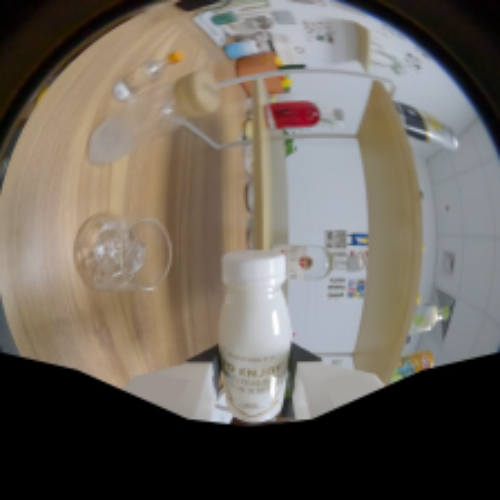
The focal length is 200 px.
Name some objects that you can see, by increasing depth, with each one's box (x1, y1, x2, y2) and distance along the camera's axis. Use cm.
clear glass cup: [74, 214, 172, 290], 12.8 cm
red bottle: [266, 100, 321, 129], 18.6 cm
wooden shelf: [254, 80, 422, 384], 18.8 cm
clear glass cup: [241, 143, 254, 176], 58.0 cm

